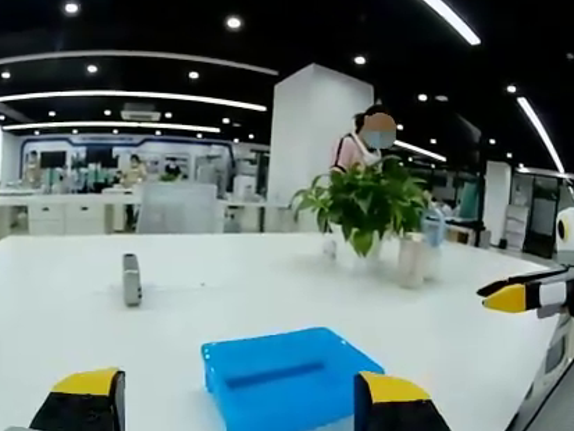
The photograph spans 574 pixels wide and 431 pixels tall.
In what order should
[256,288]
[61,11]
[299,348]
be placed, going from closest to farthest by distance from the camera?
[299,348] → [256,288] → [61,11]

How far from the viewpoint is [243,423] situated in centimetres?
19.1

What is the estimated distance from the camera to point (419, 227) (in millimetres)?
750

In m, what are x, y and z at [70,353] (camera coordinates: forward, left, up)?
(0.271, 0.275, -0.180)

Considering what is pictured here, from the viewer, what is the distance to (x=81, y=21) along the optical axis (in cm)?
200.3

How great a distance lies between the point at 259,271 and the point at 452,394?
0.551 m

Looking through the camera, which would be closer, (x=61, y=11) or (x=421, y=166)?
(x=61, y=11)

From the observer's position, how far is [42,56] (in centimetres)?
226.9

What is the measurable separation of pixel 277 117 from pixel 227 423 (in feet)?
12.747

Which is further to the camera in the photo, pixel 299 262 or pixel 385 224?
pixel 299 262

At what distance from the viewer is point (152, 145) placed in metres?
4.749

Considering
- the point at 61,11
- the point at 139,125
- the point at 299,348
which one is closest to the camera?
the point at 299,348

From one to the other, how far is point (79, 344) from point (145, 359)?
10.3 cm

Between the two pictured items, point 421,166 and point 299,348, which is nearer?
point 299,348

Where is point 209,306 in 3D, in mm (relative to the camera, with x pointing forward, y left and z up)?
(502, 139, -166)

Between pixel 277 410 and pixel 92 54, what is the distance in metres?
4.099

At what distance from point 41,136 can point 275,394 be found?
21.093 feet

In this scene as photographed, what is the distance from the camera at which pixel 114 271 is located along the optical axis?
598 millimetres

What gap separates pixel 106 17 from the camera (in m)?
2.079

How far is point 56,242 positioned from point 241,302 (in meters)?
0.723

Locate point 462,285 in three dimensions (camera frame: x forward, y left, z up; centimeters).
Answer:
(75.9, -53.9, -19.9)

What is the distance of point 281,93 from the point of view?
3728mm

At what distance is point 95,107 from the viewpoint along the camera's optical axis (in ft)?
14.426
